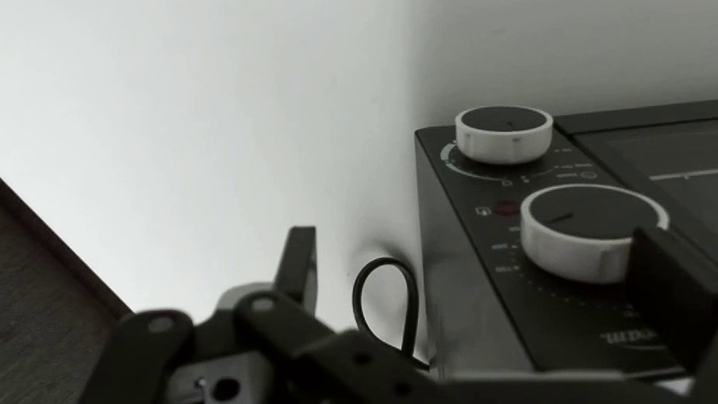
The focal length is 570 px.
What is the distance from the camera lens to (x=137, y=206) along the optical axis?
33.4 cm

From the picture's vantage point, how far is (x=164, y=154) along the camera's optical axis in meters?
0.324

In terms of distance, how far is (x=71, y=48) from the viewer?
0.298m

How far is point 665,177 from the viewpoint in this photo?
25.0cm

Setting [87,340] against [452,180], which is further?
[87,340]

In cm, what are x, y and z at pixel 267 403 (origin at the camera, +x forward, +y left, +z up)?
(11.9, 1.9, -4.1)

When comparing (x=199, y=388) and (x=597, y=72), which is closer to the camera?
(x=199, y=388)

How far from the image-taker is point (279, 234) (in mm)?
347

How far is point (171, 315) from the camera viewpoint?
111 mm

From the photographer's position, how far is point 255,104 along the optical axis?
317 millimetres

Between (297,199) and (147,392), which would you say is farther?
(297,199)

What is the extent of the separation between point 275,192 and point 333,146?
4.4cm

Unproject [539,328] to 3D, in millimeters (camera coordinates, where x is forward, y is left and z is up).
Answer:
(157, -49, -34)

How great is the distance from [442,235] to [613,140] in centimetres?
9.8

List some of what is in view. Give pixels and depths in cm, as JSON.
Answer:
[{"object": "top knob", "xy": [504, 139], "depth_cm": 23.7}]

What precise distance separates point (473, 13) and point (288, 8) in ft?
0.325

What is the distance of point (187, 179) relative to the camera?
1.084 feet
